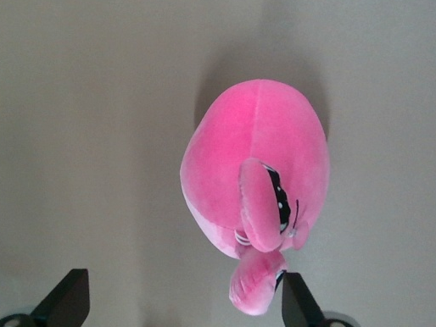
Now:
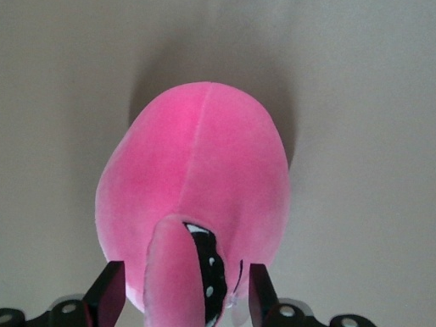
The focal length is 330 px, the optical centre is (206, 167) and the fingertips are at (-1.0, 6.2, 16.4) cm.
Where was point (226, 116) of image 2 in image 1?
[276, 100]
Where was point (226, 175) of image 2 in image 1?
[280, 139]
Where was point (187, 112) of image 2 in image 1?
[247, 99]
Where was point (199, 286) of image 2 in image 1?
[277, 196]
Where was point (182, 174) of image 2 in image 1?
[249, 139]
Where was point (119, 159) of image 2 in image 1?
[199, 138]
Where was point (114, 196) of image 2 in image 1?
[200, 162]
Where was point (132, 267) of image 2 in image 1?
[219, 209]
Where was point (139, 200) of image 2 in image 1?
[220, 161]
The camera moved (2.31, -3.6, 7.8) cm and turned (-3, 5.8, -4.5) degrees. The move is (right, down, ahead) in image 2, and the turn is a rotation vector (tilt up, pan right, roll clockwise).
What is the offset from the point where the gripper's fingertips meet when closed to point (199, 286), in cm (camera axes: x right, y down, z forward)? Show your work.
In image 1: (277, 196)
Lens distortion: small
With the camera's turn undone = (277, 196) rotated by (3, -5.8, 4.5) degrees = (241, 182)
Disparity in y = 182 - 286 = -104 px
Pixels from centre = 182 - 167 = 15 px
Depth = (focal length * move down - pixels from centre * move ahead) / disparity = (330 * (-3.6) - 15 * 7.8) / (-104) = (-1188 - 117) / (-104) = -1305 / (-104) = 12.5 cm
Right of the camera = (x - centre x) * depth / focal length = (199 - 206) * 12.5 / 330 = -0.3 cm
Down from the camera = (y - centre y) * depth / focal length = (286 - 167) * 12.5 / 330 = 4.5 cm
Offset = (right, down, depth) - fingertips = (-0.3, 4.5, 12.5) - (-1.0, 6.2, 16.4) = (0.7, -1.7, -3.9) cm
Would closing now pinch that exact spot? no
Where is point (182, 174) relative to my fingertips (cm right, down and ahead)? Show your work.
In image 1: (249, 139)
Lens distortion: small
With the camera's turn undone = (249, 139) rotated by (3, -5.8, 4.5) degrees = (218, 124)
Disparity in y = 124 - 174 = -50 px
Pixels from centre = 124 - 167 = -43 px
Depth = (focal length * move down - pixels from centre * move ahead) / disparity = (330 * (-3.6) - (-43) * 7.8) / (-50) = (-1188 - (-335.4)) / (-50) = -852.6 / (-50) = 17.1 cm
Right of the camera = (x - centre x) * depth / focal length = (182 - 206) * 17.1 / 330 = -1.2 cm
Down from the camera = (y - centre y) * depth / focal length = (174 - 167) * 17.1 / 330 = 0.4 cm
Offset = (right, down, depth) - fingertips = (-1.2, 0.4, 17.1) - (-1.0, 6.2, 16.4) = (-0.2, -5.8, 0.7) cm
Would closing now pinch that exact spot? no
